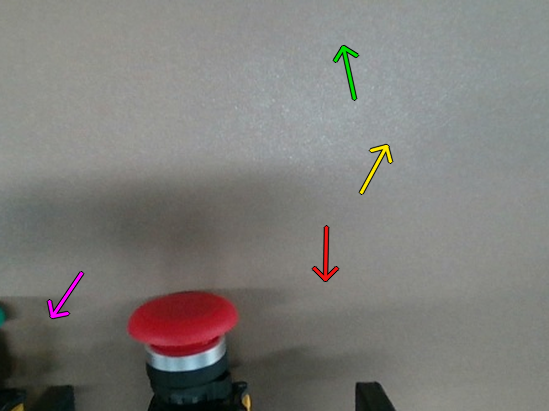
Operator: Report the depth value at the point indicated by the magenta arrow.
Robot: 7.3 inches from the camera.
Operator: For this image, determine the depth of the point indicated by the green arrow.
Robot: About 7.1 inches.
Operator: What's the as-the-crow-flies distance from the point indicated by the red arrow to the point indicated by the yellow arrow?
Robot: I get 2.2 inches.
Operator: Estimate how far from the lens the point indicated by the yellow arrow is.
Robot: Estimated at 7.3 inches.
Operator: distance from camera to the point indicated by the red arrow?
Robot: The camera is 7.5 inches from the point indicated by the red arrow.
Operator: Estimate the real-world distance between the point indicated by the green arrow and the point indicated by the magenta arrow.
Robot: Approximately 6.1 inches.
